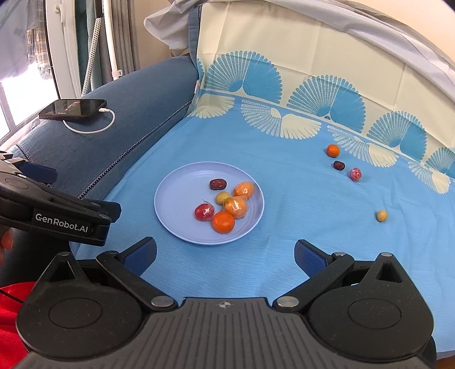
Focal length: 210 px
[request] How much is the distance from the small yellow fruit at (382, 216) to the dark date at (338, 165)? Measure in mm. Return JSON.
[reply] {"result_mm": 178}
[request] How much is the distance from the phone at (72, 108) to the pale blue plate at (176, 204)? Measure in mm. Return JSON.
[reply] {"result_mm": 306}
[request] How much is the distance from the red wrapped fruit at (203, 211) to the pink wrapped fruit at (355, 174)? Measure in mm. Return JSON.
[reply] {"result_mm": 387}
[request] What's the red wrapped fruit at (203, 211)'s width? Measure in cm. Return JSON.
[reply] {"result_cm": 3.6}
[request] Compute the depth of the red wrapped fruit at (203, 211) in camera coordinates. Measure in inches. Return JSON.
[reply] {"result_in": 14.4}
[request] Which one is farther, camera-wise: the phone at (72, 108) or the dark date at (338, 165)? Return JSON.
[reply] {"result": "dark date"}
